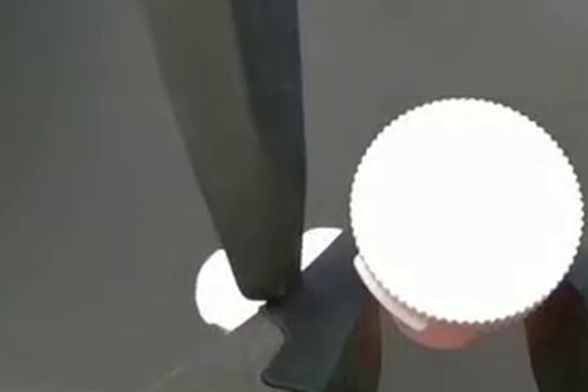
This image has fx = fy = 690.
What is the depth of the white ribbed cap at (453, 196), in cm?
8.0
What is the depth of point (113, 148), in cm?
31.8
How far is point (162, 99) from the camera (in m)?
0.334
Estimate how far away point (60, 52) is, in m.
0.351
